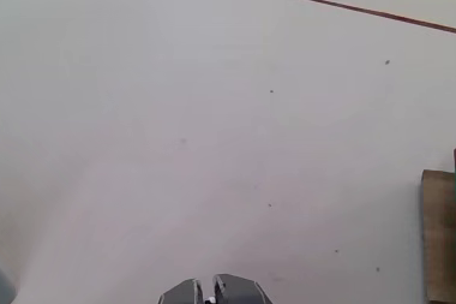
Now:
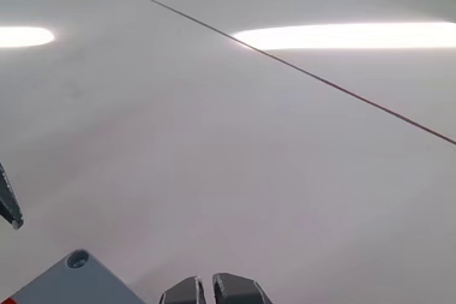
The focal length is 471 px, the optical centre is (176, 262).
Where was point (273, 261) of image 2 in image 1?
[67, 110]
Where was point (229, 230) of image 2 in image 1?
[25, 93]
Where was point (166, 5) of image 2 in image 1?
out of view
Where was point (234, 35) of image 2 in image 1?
out of view
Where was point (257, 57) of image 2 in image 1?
out of view
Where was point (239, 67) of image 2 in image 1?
out of view
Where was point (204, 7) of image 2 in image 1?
out of view
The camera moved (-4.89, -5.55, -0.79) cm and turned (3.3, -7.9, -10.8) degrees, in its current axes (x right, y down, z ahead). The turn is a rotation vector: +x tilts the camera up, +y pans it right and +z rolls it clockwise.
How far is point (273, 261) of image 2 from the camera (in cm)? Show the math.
In image 1: (67, 110)
Lens distortion: small
With the camera's turn undone = (67, 110) rotated by (-3.3, 7.9, 10.8) degrees = (161, 131)
Parallax in y = 131 - 261 = -130 px
Pixels from centre = 131 - 262 = -131 px
Depth = (focal length * move down - pixels from centre * move ahead) / parallax = (471 * (-5.55) - (-131) * (-0.79)) / (-130) = (-2614.05 - 103.49) / (-130) = -2717.54 / (-130) = 20.9 cm
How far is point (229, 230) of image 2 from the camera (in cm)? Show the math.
In image 1: (25, 93)
Lens distortion: small
With the camera's turn undone = (25, 93) rotated by (-3.3, 7.9, 10.8) degrees = (126, 109)
Parallax in y = 109 - 230 = -121 px
Pixels from centre = 109 - 262 = -153 px
Depth = (focal length * move down - pixels from centre * move ahead) / parallax = (471 * (-5.55) - (-153) * (-0.79)) / (-121) = (-2614.05 - 120.87) / (-121) = -2734.92 / (-121) = 22.6 cm
